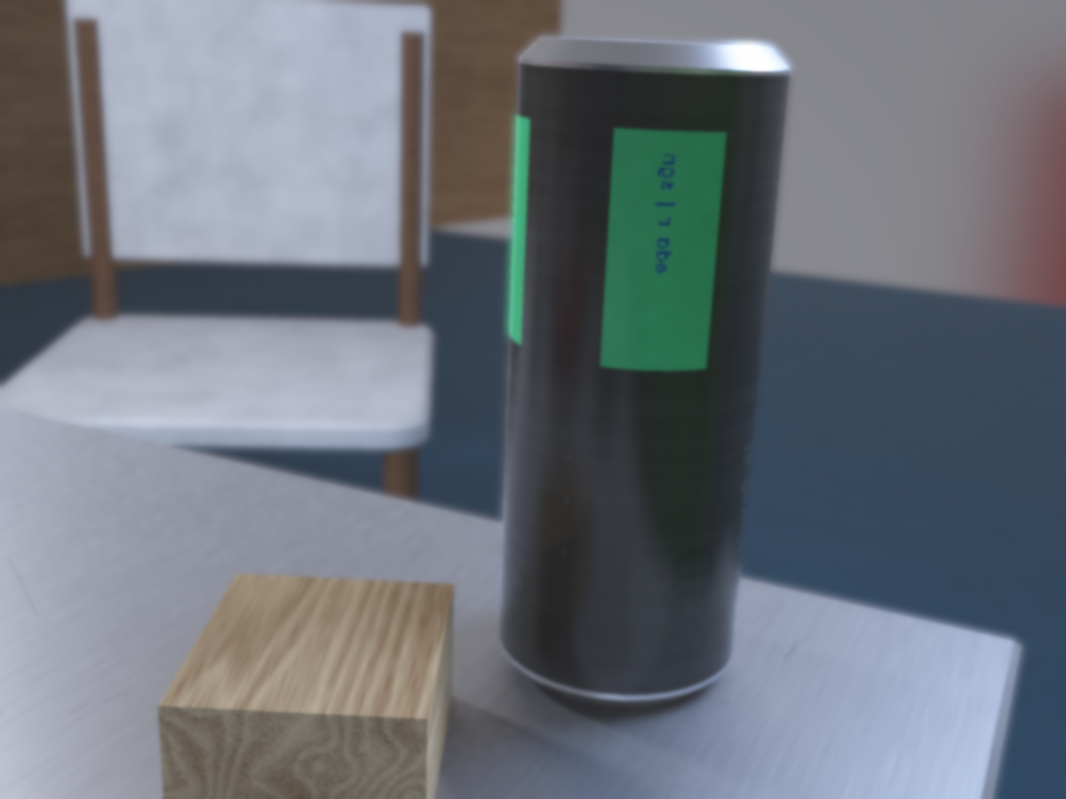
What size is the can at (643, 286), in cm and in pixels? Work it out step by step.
Physical size ~ 13.2 cm
Opposite edges: (625, 706), (655, 40)
Size in the image = sqrt((655 - 625)**2 + (706 - 40)**2) = 667 px
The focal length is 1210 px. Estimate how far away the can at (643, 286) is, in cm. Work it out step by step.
Depth = focal length * physical size / size in the image = 1210 * 13.2 / 667 = 23.9 cm
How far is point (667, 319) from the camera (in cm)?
22.5
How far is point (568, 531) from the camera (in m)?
0.241
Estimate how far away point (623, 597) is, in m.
0.242
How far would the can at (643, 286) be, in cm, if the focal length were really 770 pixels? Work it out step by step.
Depth = focal length * physical size / size in the image = 770 * 13.2 / 667 = 15.2 cm
